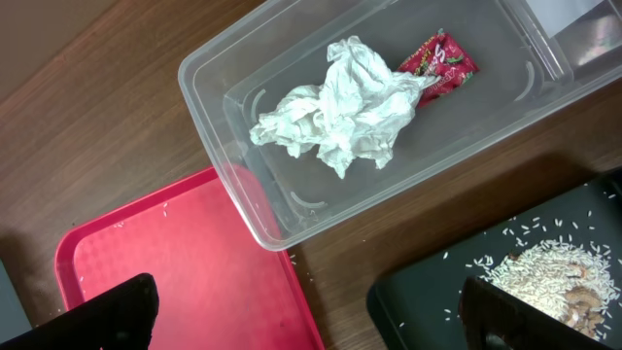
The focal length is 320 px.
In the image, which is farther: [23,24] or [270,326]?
[23,24]

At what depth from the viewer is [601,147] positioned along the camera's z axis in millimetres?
298

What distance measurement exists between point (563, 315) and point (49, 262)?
600 mm

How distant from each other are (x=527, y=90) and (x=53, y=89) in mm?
572

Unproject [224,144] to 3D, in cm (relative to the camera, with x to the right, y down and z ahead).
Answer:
(-7.5, -2.6, 28.1)

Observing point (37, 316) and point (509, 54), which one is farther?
point (37, 316)

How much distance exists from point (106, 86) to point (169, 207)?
0.183 meters

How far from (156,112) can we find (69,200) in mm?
172

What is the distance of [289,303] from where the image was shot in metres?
0.350

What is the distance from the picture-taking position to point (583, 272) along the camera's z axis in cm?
29.4

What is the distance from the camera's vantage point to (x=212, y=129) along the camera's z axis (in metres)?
0.270

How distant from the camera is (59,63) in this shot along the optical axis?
42.2cm

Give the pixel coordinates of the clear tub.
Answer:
(243, 203)

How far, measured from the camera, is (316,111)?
316mm

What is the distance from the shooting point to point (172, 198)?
1.251ft

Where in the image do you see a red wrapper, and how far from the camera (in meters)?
[439,63], 0.307 meters

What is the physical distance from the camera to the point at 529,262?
0.303 metres

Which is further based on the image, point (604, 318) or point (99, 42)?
point (99, 42)

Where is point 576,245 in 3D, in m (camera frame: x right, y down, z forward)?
(0.255, 0.068, 0.297)
